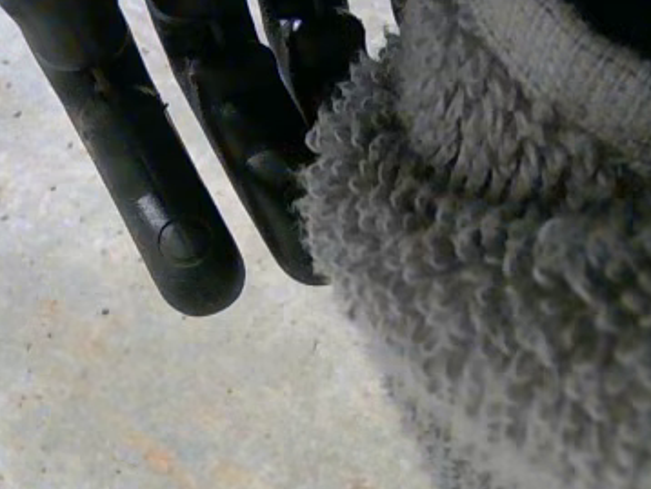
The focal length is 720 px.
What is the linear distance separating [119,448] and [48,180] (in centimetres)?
31.2

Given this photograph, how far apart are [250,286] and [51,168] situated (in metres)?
0.27

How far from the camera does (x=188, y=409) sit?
74.0 centimetres

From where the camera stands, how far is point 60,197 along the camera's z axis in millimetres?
832

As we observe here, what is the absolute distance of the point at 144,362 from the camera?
76.1cm

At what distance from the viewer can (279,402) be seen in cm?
72.9

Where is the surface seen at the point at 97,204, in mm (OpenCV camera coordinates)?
(-249, -43, 821)

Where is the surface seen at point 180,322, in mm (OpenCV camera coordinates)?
(-150, 83, 767)

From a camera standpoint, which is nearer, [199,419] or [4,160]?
[199,419]

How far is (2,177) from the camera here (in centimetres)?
85.0

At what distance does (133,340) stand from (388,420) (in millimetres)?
281

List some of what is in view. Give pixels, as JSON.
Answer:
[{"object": "towel", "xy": [635, 359]}]

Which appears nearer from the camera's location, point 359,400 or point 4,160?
point 359,400

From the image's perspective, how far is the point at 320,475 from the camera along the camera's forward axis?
70.1cm

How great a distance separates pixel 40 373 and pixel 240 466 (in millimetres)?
237

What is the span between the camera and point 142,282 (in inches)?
30.90

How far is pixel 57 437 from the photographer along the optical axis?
2.468 ft
